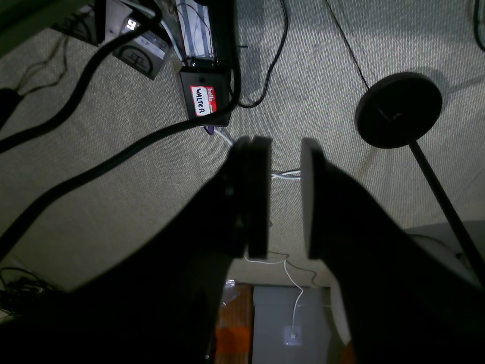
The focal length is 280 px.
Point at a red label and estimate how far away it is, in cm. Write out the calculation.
Location: (203, 99)
Endpoints: (201, 86), (207, 114)
Span in the image = √((207 − 201)² + (114 − 86)²) = 29 px
True span ≈ 6.4 cm
Distance from the camera = focal length × true span / span in the image = 280 × 6.4 / 29 = 61.8 cm
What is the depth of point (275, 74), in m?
0.665
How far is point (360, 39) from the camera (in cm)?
61.3
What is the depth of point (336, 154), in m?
0.844
